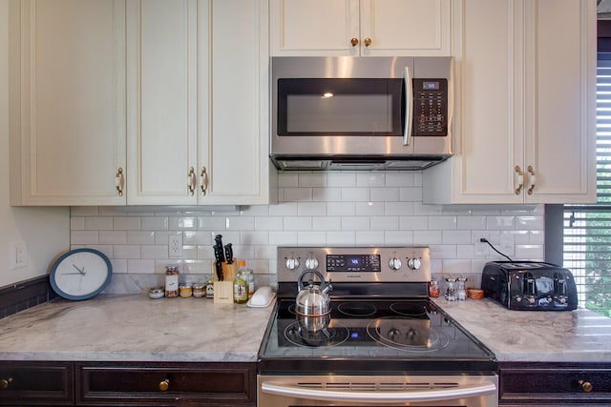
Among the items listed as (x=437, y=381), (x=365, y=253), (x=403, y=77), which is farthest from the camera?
(x=365, y=253)

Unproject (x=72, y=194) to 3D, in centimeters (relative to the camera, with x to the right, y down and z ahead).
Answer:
(-107, -4, 145)

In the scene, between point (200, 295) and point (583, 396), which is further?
point (200, 295)

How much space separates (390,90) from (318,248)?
0.84m

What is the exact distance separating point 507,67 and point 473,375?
128cm

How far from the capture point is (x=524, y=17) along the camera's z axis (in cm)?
141

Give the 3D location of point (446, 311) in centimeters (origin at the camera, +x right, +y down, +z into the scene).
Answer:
(65, 50, 147)

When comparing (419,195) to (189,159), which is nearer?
(189,159)

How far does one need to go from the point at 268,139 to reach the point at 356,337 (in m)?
0.91

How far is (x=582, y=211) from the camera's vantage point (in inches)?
71.1

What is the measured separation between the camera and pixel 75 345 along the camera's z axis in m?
1.11

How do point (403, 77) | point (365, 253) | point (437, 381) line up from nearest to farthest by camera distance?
1. point (437, 381)
2. point (403, 77)
3. point (365, 253)

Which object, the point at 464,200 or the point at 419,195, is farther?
the point at 419,195

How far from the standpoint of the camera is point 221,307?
60.1 inches

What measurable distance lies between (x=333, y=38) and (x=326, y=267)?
110 cm

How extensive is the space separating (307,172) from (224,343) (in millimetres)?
986

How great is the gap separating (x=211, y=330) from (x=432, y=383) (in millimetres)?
825

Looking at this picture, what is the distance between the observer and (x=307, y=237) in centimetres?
177

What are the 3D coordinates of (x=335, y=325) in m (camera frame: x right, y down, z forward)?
(0.13, 0.52, 1.34)

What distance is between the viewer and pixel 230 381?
3.55 ft

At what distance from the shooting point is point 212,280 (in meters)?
1.66

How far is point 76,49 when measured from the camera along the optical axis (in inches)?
56.7

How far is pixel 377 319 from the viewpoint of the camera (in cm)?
141
